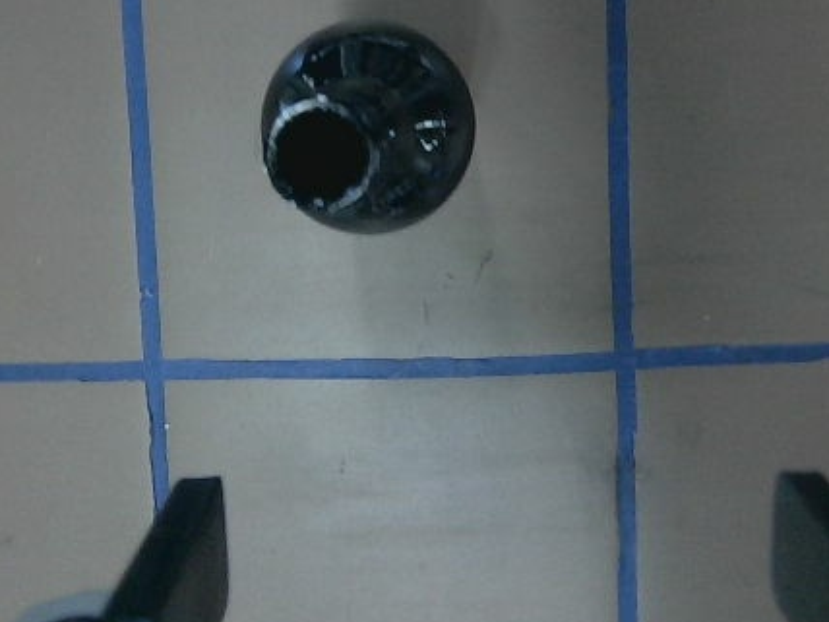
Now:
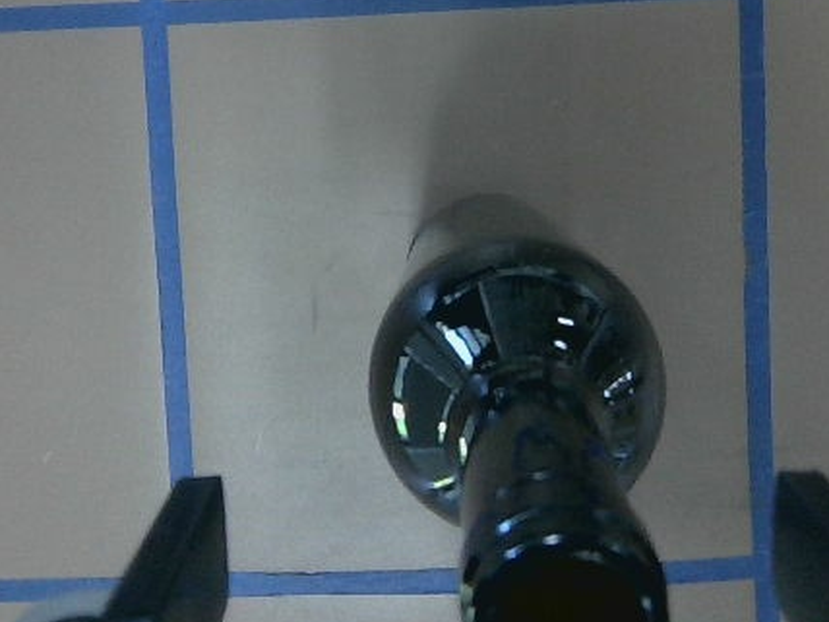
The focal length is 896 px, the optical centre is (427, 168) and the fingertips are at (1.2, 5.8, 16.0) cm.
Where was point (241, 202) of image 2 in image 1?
[198, 50]
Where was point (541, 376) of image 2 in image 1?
[371, 94]
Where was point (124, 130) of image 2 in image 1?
out of view
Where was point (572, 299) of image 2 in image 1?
[412, 63]
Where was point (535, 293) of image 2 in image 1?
[385, 54]
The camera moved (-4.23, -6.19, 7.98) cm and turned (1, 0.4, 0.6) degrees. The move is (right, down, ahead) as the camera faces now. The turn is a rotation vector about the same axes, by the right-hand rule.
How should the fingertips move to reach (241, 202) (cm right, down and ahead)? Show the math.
Same point in image 1: (198, 50)
Lens distortion: small
Corrected for the turn = (198, 50) rotated by (-1, -0.4, -0.6) degrees = (191, 68)
Parallax in y = 68 - 202 = -134 px
Pixels from centre = 68 - 168 = -100 px
Depth = (focal length * move down - pixels from centre * move ahead) / parallax = (896 * (-6.19) - (-100) * 7.98) / (-134) = (-5546.24 - (-798)) / (-134) = -4748.24 / (-134) = 35.4 cm
Right of the camera = (x - centre x) * depth / focal length = (241 - 427) * 35.4 / 896 = -7.3 cm
Down from the camera = (y - centre y) * depth / focal length = (202 - 168) * 35.4 / 896 = 1.3 cm
Offset = (right, down, depth) - fingertips = (-7.3, 1.3, 35.4) - (1.2, 5.8, 16.0) = (-8.5, -4.5, 19.4) cm
Would closing now pinch that exact spot? no
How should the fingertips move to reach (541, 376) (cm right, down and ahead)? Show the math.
Same point in image 1: (371, 94)
Lens distortion: small
Corrected for the turn = (371, 94) rotated by (-1, -0.4, -0.6) degrees = (364, 110)
Parallax in y = 110 - 376 = -266 px
Pixels from centre = 110 - 168 = -58 px
Depth = (focal length * move down - pixels from centre * move ahead) / parallax = (896 * (-6.19) - (-58) * 7.98) / (-266) = (-5546.24 - (-462.84)) / (-266) = -5083.4 / (-266) = 19.1 cm
Right of the camera = (x - centre x) * depth / focal length = (541 - 427) * 19.1 / 896 = 2.4 cm
Down from the camera = (y - centre y) * depth / focal length = (376 - 168) * 19.1 / 896 = 4.4 cm
Offset = (right, down, depth) - fingertips = (2.4, 4.4, 19.1) - (1.2, 5.8, 16.0) = (1.2, -1.4, 3.1) cm
Would closing now pinch that exact spot? no
